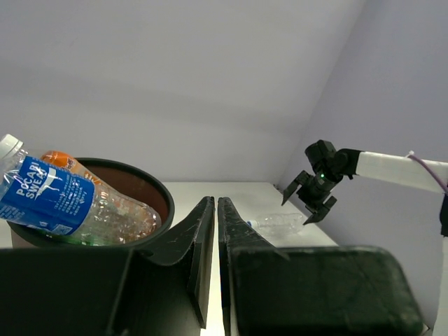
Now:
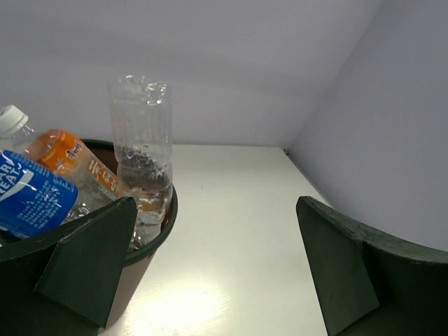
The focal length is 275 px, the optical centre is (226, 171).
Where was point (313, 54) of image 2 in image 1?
[289, 95]
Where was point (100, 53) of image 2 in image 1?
[101, 100]
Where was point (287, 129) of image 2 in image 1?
[274, 164]
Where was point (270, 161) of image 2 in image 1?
[261, 194]
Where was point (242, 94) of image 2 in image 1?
[229, 133]
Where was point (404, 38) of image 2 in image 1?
[364, 76]
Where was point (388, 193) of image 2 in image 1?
[375, 212]
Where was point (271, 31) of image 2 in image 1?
[250, 76]
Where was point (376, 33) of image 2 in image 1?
[340, 75]
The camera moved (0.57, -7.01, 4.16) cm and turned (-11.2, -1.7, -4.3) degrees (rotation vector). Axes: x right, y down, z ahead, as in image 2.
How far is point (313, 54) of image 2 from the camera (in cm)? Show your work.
Match in image 1: (289, 95)
Lens distortion: small
Corrected for the turn = (289, 95) rotated by (11.2, 1.7, 4.3) degrees = (311, 38)
Disparity in y = 38 - 54 = -16 px
Pixels from centre = 38 - 171 = -133 px
Depth = (focal length * move down - pixels from centre * move ahead) / disparity = (275 * (-7.01) - (-133) * 4.16) / (-16) = (-1927.75 - (-553.28)) / (-16) = -1374.47 / (-16) = 85.9 cm
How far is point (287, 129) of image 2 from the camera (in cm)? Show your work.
Match in image 1: (274, 164)
Lens distortion: small
Corrected for the turn = (274, 164) rotated by (11.2, 1.7, 4.3) degrees = (286, 113)
Disparity in y = 113 - 129 = -16 px
Pixels from centre = 113 - 171 = -58 px
Depth = (focal length * move down - pixels from centre * move ahead) / disparity = (275 * (-7.01) - (-58) * 4.16) / (-16) = (-1927.75 - (-241.28)) / (-16) = -1686.47 / (-16) = 105.4 cm
